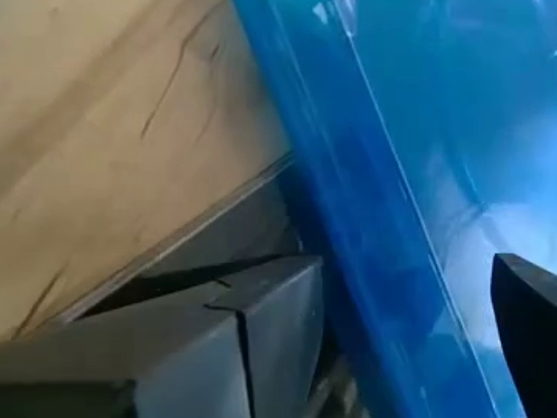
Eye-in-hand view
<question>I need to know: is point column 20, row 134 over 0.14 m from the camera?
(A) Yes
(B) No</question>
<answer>(B)</answer>
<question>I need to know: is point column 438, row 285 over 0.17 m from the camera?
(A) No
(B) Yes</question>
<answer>(A)</answer>
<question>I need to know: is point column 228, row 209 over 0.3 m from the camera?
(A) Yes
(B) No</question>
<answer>(B)</answer>
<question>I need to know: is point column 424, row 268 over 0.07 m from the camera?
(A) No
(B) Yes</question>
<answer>(B)</answer>
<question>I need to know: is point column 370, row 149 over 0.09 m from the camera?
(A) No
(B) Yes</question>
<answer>(B)</answer>
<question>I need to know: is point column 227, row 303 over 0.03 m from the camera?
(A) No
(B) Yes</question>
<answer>(B)</answer>
